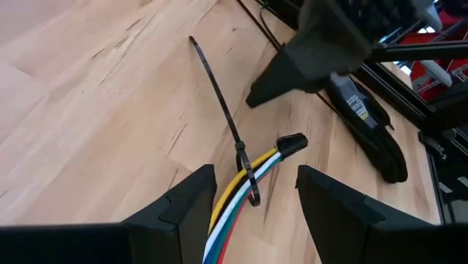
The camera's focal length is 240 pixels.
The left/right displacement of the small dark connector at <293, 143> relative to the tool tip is 48 mm to the right.
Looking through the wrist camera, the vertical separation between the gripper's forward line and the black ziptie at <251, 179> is 52 mm down.
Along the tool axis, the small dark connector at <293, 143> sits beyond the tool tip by 128 mm.
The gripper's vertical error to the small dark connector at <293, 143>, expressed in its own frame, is 36 mm down.
